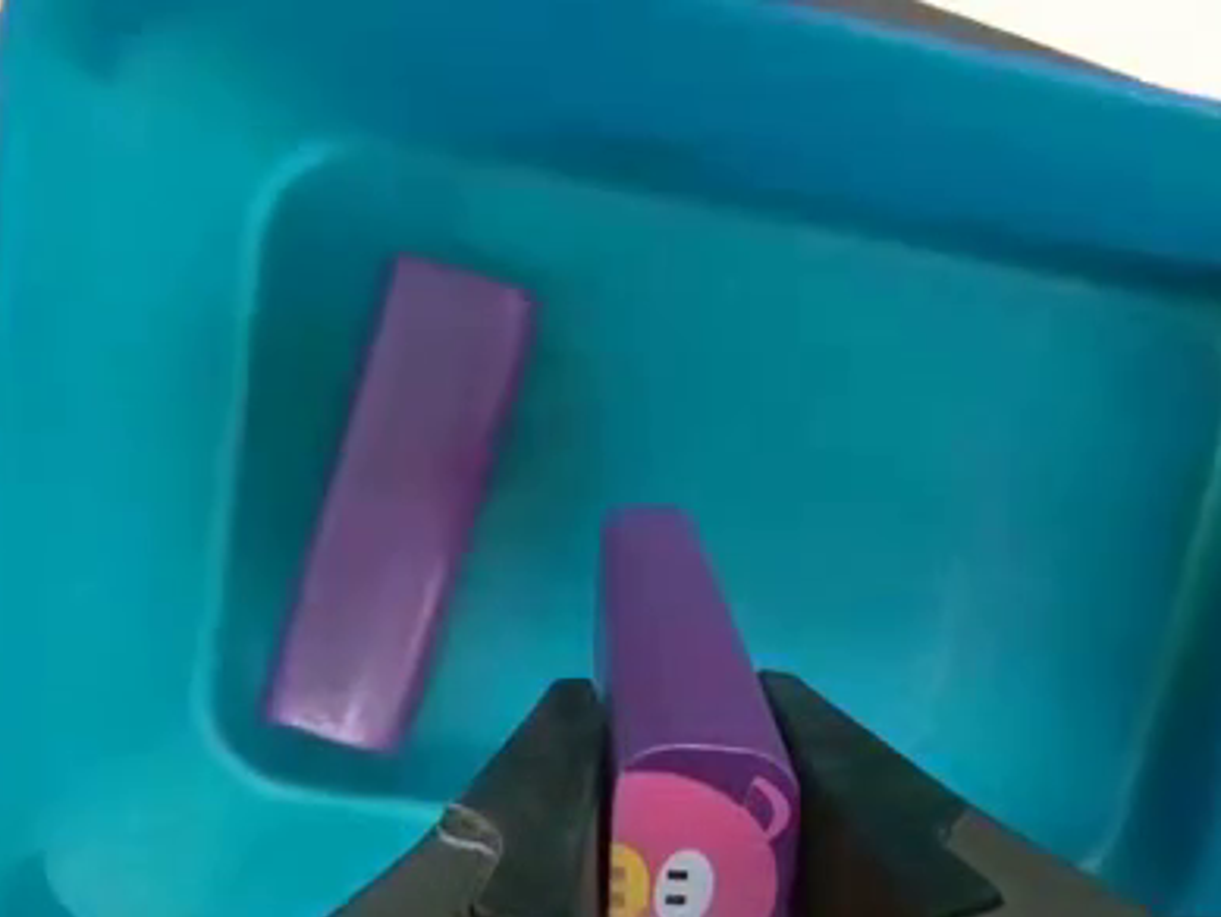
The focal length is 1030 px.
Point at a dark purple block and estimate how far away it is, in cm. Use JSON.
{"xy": [676, 708], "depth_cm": 8.7}
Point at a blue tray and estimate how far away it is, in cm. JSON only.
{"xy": [98, 472], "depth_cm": 12.9}
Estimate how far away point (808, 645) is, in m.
0.180
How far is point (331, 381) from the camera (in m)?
0.167
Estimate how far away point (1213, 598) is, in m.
0.181
